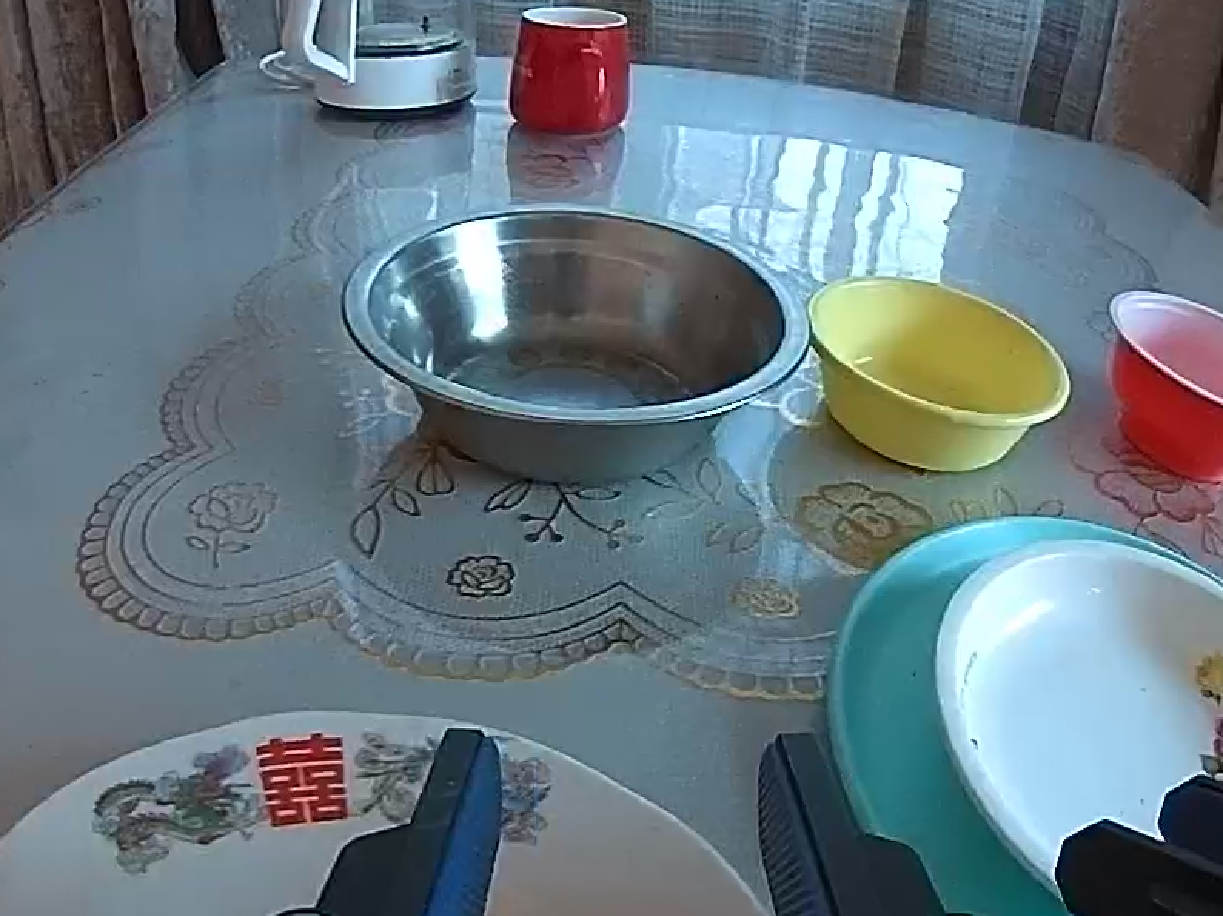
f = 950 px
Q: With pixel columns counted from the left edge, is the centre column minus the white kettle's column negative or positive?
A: Positive.
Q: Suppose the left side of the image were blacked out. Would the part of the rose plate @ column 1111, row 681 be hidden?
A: No.
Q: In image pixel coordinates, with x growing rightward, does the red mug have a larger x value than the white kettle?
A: Yes.
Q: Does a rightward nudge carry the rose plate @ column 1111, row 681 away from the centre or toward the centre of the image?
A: Away from the centre.
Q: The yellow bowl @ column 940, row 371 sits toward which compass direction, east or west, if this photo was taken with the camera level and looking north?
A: East.
